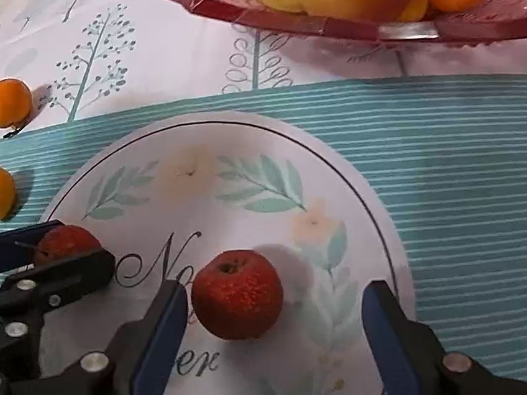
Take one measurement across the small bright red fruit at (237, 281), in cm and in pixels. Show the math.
True span ≈ 3.2 cm
Edges: (237, 250), (237, 339)
Span in the image = 339 - 250 = 89 px
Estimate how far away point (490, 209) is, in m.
0.14
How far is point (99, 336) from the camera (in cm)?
15.4
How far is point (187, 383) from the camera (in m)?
0.14
